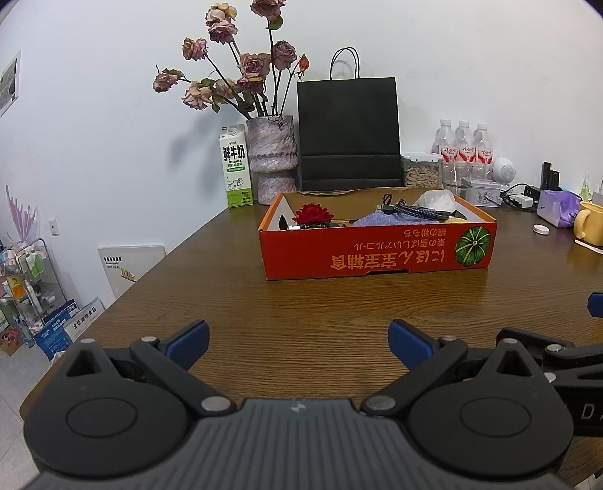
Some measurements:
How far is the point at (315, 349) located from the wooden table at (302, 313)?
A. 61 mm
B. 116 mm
A
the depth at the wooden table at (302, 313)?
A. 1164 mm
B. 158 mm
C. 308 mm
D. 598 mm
C
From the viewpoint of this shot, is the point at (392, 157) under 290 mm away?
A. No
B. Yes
A
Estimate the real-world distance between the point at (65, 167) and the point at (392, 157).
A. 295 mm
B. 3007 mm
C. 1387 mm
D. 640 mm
C
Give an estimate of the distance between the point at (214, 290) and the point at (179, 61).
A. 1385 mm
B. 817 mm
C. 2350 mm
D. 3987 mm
B
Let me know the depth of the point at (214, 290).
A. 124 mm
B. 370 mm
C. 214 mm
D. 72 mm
B
